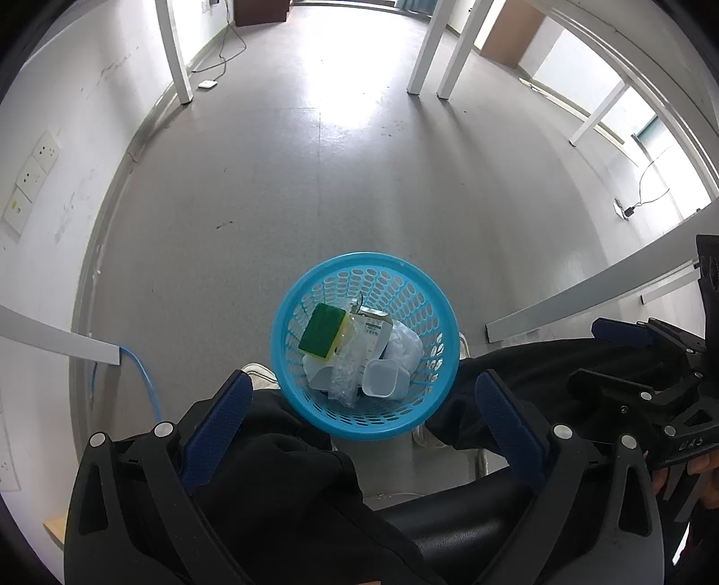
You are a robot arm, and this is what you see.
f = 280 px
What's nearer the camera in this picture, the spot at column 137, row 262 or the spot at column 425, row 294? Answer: spot at column 425, row 294
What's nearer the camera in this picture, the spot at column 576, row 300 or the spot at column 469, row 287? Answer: spot at column 576, row 300
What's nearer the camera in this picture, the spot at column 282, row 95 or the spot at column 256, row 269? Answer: spot at column 256, row 269
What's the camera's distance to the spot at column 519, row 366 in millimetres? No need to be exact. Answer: 331
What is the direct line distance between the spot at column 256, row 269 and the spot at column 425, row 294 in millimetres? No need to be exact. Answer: 415
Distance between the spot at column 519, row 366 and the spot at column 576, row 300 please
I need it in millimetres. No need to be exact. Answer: 191
